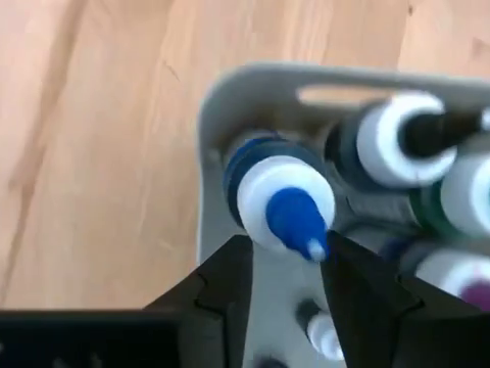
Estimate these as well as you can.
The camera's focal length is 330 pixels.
| TCP correction for the small white cap located at (474, 216) (cm; use signs: + is left and up) | -6, 1 |
| EE vertical move in image to aim at the blue nozzle | up |
